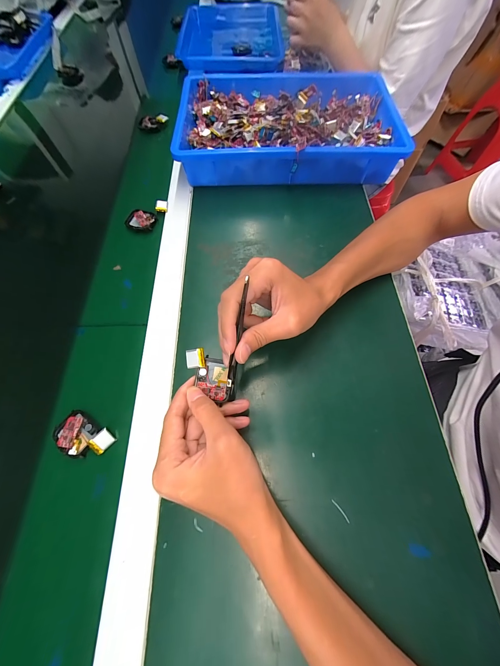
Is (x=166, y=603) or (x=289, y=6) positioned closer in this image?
(x=166, y=603)

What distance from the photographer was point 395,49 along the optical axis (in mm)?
503

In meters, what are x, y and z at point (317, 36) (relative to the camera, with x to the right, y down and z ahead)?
(0.164, -0.720, 0.593)

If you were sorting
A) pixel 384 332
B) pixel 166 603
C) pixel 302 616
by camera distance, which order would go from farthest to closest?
1. pixel 384 332
2. pixel 166 603
3. pixel 302 616

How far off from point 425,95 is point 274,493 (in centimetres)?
89.0

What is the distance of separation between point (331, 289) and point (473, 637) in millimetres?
315

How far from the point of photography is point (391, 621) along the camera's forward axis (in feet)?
0.67

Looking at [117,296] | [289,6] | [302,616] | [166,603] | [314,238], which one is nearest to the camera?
[302,616]

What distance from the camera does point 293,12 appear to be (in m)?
0.53

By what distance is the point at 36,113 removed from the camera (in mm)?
1402

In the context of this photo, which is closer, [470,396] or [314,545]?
[314,545]

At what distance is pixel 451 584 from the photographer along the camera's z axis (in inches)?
8.37

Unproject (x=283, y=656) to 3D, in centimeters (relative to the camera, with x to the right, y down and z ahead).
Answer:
(2.7, 26.1, 19.7)

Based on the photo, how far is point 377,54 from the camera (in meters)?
0.56

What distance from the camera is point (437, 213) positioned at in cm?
31.6

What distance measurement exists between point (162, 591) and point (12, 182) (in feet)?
7.95

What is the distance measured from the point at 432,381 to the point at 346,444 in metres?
0.23

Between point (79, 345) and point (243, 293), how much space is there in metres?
0.25

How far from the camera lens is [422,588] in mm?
214

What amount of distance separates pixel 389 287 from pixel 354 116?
1.096 feet

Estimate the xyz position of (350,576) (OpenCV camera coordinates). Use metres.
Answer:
(0.090, 0.219, 0.219)

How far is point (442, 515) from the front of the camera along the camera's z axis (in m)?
0.23

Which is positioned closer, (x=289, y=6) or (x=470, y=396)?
(x=470, y=396)
